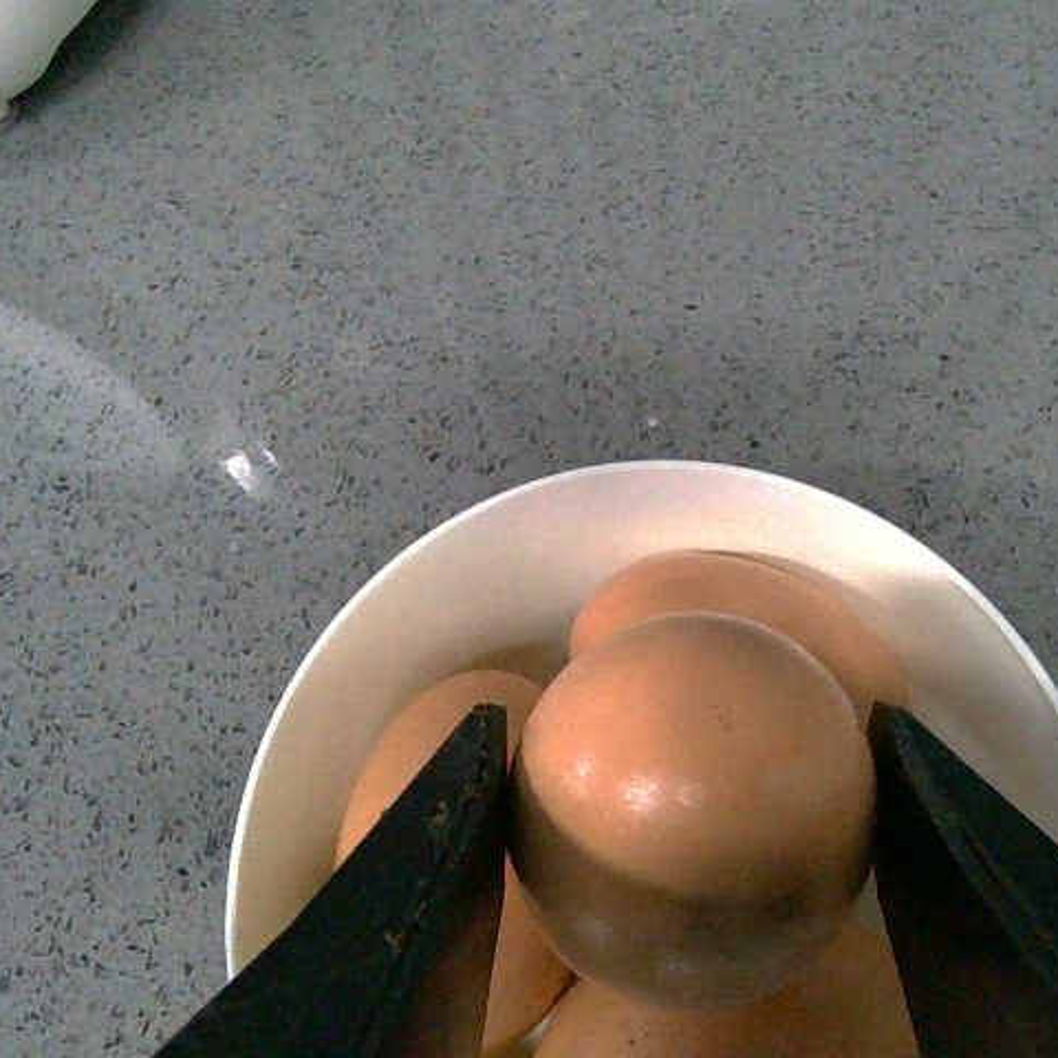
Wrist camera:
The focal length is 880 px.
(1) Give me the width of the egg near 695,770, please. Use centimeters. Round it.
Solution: ~4 cm.
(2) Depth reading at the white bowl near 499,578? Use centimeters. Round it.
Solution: ~15 cm.
